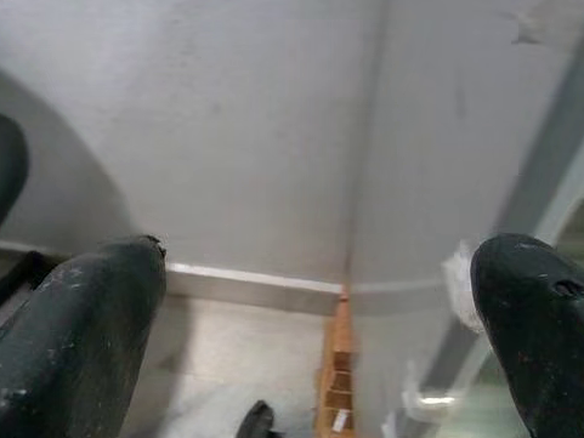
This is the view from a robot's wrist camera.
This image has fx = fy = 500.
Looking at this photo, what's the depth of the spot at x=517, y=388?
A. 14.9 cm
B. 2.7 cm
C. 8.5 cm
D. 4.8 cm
C. 8.5 cm
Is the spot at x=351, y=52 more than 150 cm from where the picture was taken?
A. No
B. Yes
A. No
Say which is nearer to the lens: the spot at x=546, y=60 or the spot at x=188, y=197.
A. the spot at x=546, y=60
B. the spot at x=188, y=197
A. the spot at x=546, y=60
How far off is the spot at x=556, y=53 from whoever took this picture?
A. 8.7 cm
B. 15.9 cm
B. 15.9 cm
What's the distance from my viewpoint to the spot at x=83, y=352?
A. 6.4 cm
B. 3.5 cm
A. 6.4 cm
